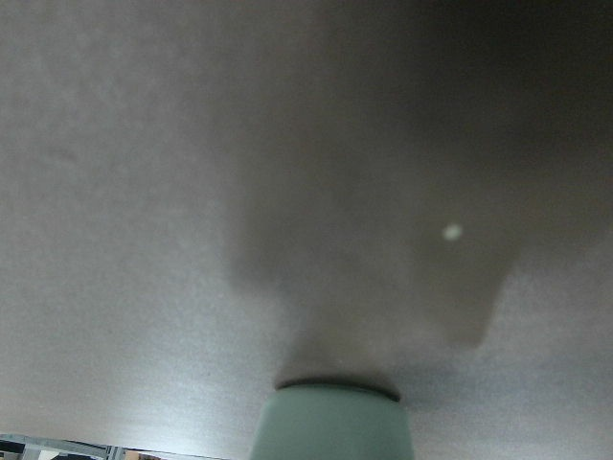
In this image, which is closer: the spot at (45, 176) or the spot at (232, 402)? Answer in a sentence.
That would be the spot at (45, 176).
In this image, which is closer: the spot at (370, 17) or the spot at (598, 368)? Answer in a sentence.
That would be the spot at (370, 17).
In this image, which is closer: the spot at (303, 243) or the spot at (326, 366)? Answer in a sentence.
That would be the spot at (303, 243).
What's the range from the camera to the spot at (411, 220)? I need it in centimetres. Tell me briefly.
6.5 cm or so.
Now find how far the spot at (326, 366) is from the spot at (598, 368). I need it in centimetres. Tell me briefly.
Around 7.3 cm.
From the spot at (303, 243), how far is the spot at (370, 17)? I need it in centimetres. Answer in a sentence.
I'd say 4.1 cm.
